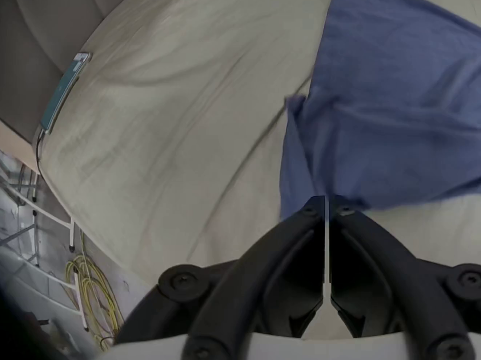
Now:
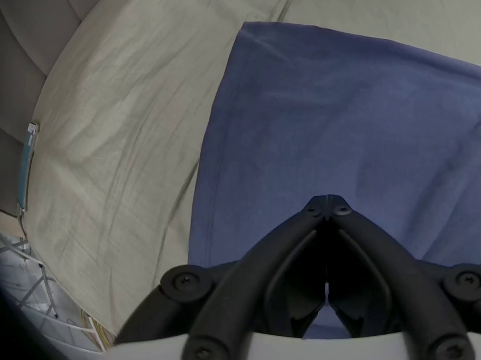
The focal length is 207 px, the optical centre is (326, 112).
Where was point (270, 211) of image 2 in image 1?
[362, 132]
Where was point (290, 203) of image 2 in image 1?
[378, 129]
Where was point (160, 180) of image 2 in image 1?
[259, 100]
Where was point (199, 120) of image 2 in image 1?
[301, 61]
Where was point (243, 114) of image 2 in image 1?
[340, 63]
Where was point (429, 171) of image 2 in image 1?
[470, 130]
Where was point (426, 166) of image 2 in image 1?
[468, 127]
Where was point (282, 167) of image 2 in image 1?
[371, 103]
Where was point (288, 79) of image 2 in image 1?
[372, 47]
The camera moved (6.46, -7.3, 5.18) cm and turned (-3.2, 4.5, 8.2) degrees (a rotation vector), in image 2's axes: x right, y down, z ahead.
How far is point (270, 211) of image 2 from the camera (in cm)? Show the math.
Same point in image 1: (362, 132)
Lens distortion: too large to triangulate
Depth ≈ 14.6 cm
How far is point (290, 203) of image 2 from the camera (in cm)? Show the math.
Same point in image 1: (378, 129)
Lens distortion: too large to triangulate
Depth ≈ 15.2 cm
